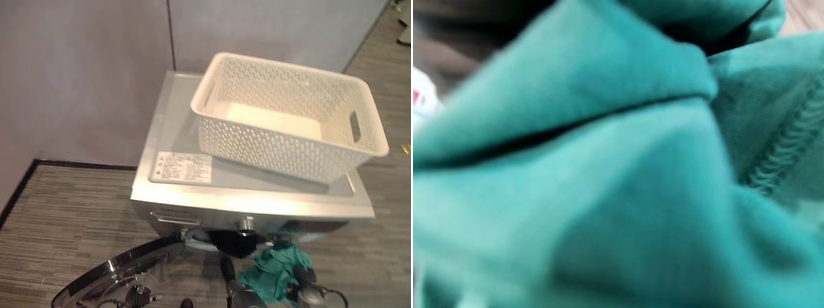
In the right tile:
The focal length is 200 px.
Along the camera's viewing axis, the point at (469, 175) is 6.0 centimeters out.
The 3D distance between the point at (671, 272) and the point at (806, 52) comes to 8.8 centimeters.
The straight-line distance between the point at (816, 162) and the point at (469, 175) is 9.2 centimeters.
